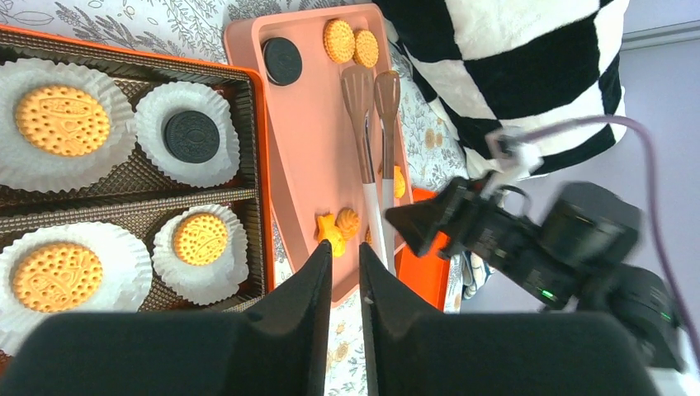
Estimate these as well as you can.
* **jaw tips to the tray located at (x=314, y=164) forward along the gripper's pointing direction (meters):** 0.223
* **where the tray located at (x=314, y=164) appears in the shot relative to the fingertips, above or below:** above
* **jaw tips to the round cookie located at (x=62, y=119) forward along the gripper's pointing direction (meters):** 0.112
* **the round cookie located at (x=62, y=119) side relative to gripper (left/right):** left
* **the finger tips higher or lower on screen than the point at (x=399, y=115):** lower
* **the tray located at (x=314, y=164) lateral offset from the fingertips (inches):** left by 1.7
